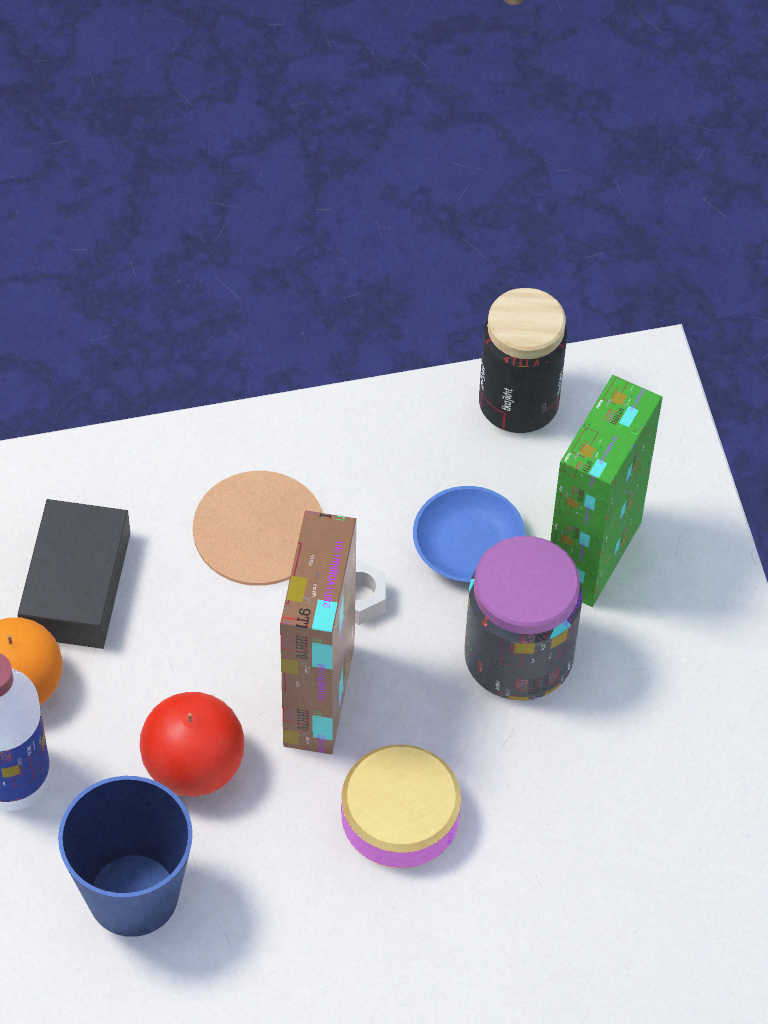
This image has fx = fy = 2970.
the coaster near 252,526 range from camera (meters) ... 2.26
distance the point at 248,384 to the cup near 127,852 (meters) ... 1.29
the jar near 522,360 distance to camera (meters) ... 2.23
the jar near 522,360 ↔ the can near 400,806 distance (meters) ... 0.36
